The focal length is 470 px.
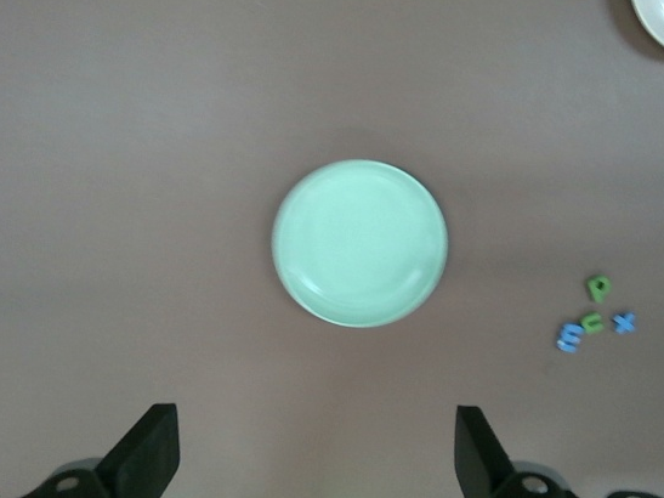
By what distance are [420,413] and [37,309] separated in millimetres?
513

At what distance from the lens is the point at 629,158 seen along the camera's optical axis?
21.90 inches

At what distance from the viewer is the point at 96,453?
0.644 metres

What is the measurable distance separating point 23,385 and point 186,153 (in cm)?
37.7

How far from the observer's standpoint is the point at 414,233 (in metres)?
0.570

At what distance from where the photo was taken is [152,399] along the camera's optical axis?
2.052ft

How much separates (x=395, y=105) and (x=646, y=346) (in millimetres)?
464

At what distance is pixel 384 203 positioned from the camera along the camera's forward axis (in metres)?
0.562

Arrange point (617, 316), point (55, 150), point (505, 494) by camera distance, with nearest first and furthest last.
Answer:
point (505, 494), point (55, 150), point (617, 316)

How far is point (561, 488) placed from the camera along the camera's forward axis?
0.103m

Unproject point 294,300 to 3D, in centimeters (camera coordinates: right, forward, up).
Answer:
(-4.7, 59.5, -6.5)

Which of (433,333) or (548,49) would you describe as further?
(433,333)

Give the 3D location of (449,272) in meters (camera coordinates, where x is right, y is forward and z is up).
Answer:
(0.148, 0.587, -0.030)

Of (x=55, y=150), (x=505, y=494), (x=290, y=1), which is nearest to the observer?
(x=505, y=494)

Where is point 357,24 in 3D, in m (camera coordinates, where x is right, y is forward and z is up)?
(0.029, 0.522, 0.248)

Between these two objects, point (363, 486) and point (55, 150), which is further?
point (363, 486)

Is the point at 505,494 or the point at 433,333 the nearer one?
the point at 505,494

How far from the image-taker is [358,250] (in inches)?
22.63

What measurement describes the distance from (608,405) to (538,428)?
0.102m

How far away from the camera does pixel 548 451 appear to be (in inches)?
25.47

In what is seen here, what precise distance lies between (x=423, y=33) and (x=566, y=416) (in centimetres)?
53.4

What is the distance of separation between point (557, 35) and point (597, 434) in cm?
52.8

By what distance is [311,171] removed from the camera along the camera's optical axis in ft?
1.833
